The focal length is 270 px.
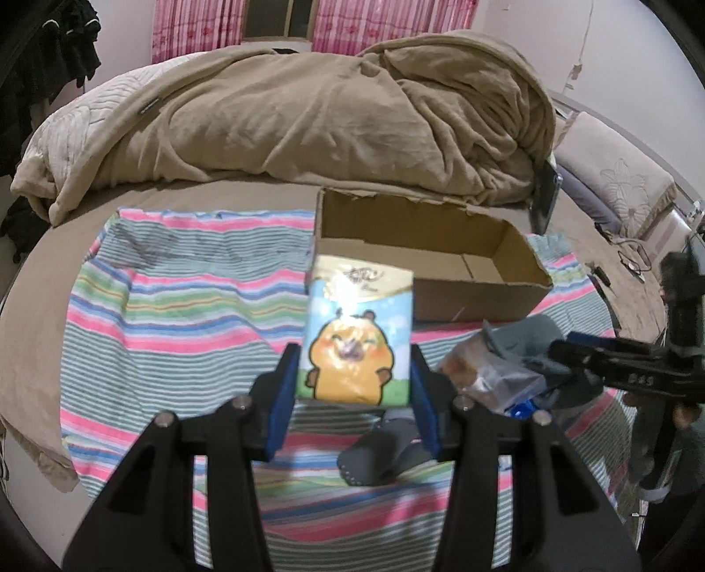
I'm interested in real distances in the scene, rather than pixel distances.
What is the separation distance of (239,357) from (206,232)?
17.3 centimetres

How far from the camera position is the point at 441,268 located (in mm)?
321

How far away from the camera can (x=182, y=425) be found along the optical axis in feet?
0.213

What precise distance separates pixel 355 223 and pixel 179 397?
0.255 m

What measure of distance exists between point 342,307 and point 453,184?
0.491 m

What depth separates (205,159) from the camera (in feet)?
1.241

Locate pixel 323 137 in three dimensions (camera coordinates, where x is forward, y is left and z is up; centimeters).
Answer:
(40.0, 4.5, 24.4)

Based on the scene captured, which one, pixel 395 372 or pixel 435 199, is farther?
pixel 435 199

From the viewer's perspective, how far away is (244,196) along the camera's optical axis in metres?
0.398

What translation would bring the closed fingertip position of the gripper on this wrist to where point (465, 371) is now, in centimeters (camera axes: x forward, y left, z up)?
(4.1, -8.1, -2.6)

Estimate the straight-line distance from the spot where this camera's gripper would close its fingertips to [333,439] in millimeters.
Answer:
83

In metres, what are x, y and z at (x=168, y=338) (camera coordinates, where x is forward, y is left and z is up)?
(0.208, 0.170, -0.050)

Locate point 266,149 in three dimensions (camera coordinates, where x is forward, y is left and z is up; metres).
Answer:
(0.394, 0.139, 0.224)

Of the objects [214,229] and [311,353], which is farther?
[214,229]

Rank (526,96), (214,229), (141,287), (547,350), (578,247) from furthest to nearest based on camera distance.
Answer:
(578,247) → (526,96) → (214,229) → (141,287) → (547,350)

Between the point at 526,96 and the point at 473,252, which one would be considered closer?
the point at 473,252

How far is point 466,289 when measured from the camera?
220 millimetres

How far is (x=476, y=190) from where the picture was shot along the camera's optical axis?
52.0 cm

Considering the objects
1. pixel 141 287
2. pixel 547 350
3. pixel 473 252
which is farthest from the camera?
pixel 473 252

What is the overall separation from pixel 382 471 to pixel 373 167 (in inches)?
17.81

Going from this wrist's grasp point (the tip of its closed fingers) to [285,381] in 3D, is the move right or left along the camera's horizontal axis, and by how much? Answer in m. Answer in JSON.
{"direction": "left", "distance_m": 0.023}

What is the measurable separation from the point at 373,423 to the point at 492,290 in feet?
0.510

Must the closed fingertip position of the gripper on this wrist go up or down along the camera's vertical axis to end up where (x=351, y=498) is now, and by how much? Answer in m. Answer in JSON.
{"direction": "down", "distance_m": 0.088}

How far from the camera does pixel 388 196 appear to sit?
11.22 inches

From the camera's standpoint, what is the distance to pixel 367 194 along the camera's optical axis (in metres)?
0.282

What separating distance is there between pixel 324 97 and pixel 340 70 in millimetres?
222

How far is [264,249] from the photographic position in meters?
0.298
